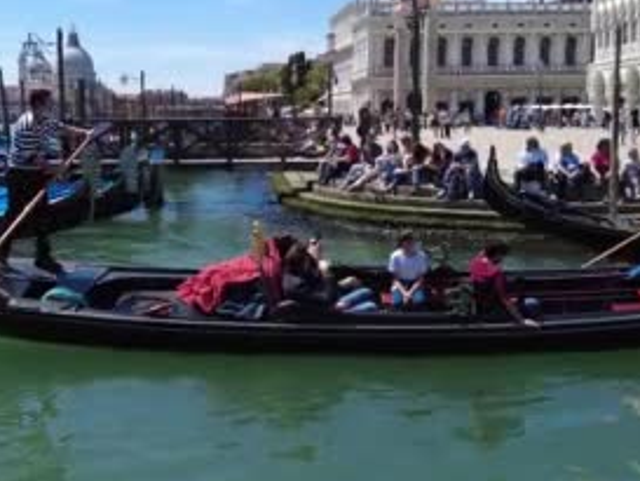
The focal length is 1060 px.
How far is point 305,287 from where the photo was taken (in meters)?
6.45

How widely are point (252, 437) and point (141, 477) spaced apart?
73 centimetres

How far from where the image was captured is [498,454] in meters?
5.18

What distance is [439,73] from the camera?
49.8 meters

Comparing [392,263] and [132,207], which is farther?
[132,207]

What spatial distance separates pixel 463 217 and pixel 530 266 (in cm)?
257

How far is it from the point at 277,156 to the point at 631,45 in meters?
12.8

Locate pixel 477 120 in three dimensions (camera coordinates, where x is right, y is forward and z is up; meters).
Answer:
(6.34, 43.42, 4.86)

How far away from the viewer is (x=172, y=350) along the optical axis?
6.38 m

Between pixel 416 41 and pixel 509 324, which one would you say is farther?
pixel 416 41

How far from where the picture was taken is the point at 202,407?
5757 mm

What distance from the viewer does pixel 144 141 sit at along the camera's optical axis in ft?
88.7

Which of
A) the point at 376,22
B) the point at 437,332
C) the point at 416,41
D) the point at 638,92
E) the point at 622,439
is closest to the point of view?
the point at 622,439

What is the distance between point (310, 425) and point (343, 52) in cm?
5895

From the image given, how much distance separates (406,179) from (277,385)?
29.2 feet

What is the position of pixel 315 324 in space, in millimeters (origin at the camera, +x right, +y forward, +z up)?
(-32, 6322, -497)

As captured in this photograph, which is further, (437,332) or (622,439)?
(437,332)

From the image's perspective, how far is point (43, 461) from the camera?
4.97 m

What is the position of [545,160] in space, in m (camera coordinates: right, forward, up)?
(2.70, 12.98, 0.97)

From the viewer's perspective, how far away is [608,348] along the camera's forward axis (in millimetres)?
6478

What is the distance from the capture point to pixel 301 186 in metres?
17.6

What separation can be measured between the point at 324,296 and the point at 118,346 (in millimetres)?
1281

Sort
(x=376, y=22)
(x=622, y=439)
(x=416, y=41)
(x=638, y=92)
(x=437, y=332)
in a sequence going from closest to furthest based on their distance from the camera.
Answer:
(x=622, y=439) < (x=437, y=332) < (x=416, y=41) < (x=638, y=92) < (x=376, y=22)
